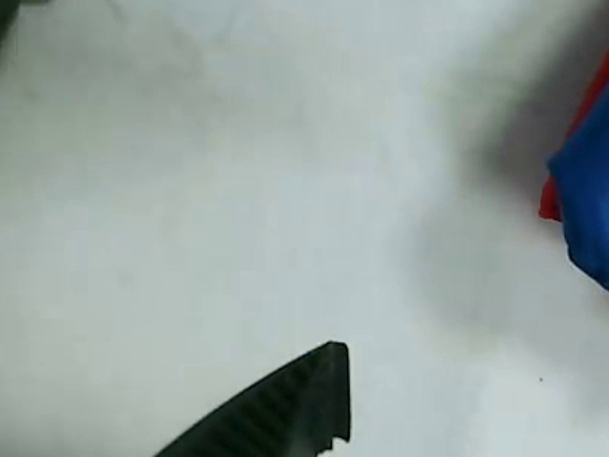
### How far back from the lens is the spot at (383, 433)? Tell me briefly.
About 241 millimeters.

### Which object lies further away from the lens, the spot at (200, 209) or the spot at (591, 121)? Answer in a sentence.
The more distant is the spot at (200, 209).

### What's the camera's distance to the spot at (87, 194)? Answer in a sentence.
I'd say 235 millimeters.

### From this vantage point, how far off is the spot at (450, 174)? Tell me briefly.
Around 228 millimeters.

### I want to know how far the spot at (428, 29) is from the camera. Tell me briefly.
222 millimeters or so.

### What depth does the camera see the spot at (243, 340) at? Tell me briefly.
Roughly 239 millimeters from the viewpoint.

